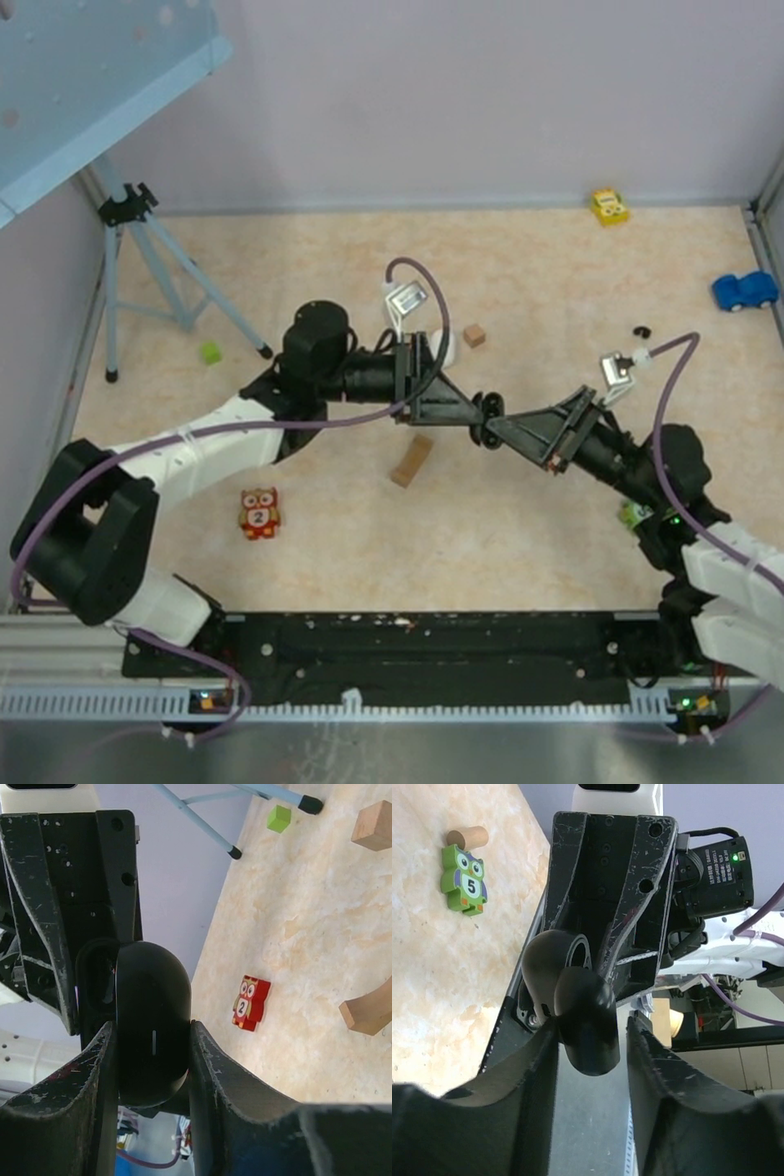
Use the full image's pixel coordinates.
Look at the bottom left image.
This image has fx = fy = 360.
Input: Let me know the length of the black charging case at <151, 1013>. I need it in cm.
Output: ~5.8 centimeters
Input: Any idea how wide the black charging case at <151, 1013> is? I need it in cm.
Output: ~2.5 centimeters
